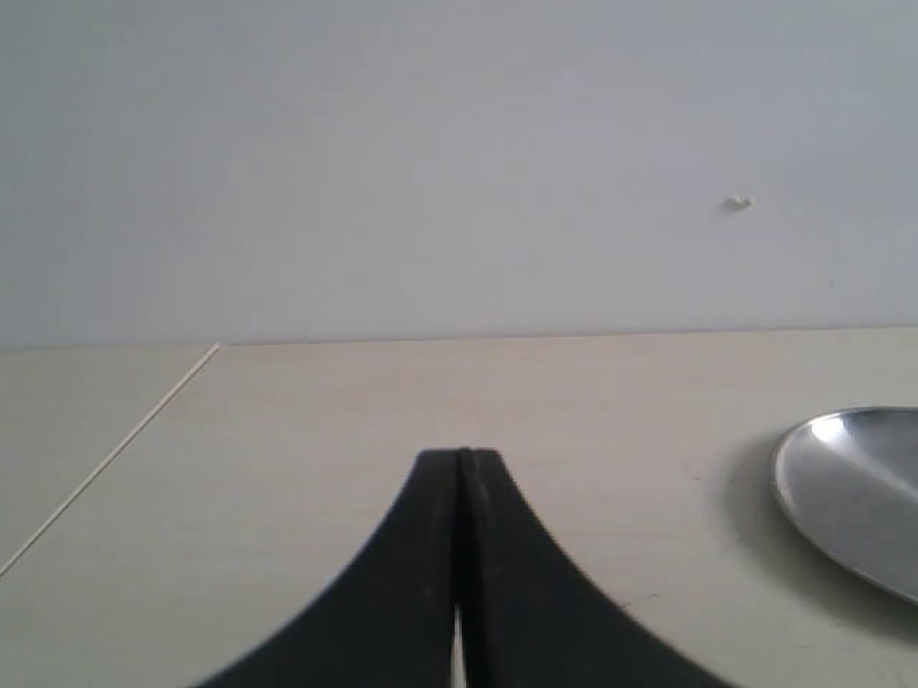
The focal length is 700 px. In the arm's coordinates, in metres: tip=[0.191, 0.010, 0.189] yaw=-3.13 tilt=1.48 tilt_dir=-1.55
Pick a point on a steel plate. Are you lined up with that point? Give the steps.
Steel plate: at (854, 495)
Spot straight below the gripper: below the picture
Offset right in the picture: about 0.223 m
Offset up in the picture: about 0.253 m
Picture right, in the arm's axes = (cos(yaw), sin(yaw)) = (cos(-3.13), sin(-3.13)) = (-1.000, -0.012)
Picture up, in the arm's axes = (-sin(yaw), cos(yaw)) = (0.012, -1.000)
Move = offset right * picture right + offset up * picture up = 0.223 * (-1.000, -0.012) + 0.253 * (0.012, -1.000) = (-0.220, -0.256) m
Target = tip + move = (0.191, 0.010) + (-0.220, -0.256) = (-0.029, -0.246) m
Distance to move = sqrt((-0.220)^2 + (-0.256)^2) = 0.338 m
Lined up (within 0.02 m)? 0.338 >= 0.02, so no
